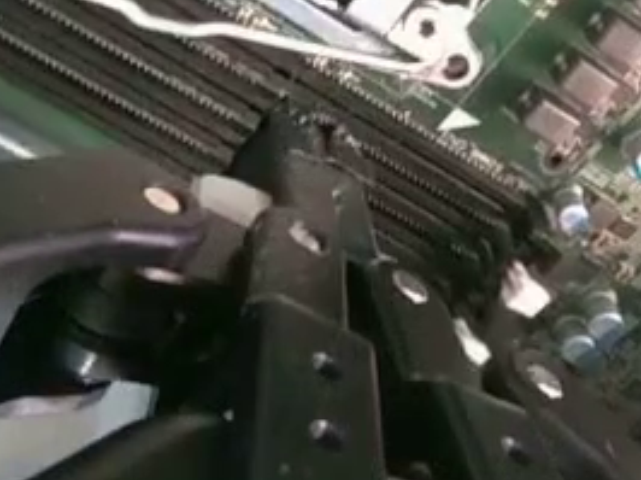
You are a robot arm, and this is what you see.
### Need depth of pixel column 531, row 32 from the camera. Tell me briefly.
Depth: 19.5 cm.

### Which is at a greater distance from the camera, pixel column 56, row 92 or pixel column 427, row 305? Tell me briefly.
Pixel column 56, row 92 lies farther out.

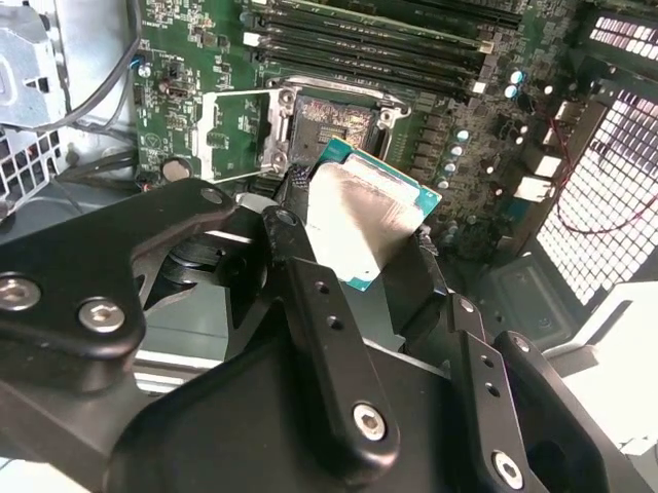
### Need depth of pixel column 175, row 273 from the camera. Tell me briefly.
Depth: 10.0 cm.

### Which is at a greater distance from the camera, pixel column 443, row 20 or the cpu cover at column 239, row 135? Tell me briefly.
The cpu cover at column 239, row 135 lies farther out.

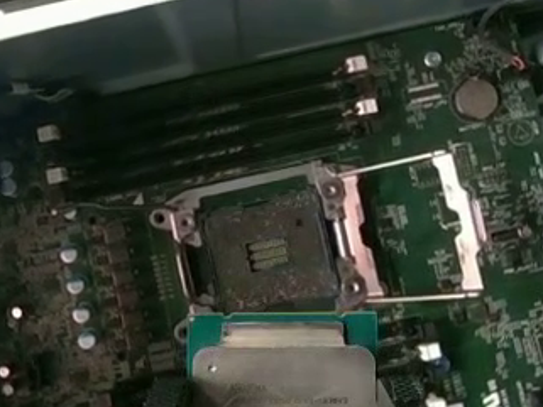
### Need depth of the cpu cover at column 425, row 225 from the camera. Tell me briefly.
Depth: 32.7 cm.

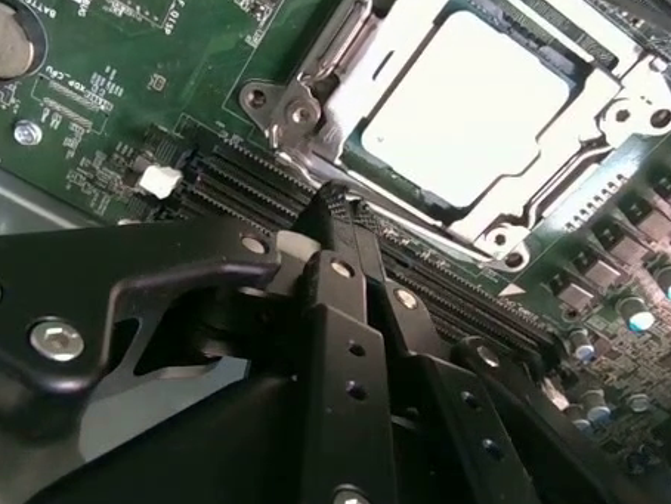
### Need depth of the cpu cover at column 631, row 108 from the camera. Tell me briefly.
Depth: 15.6 cm.

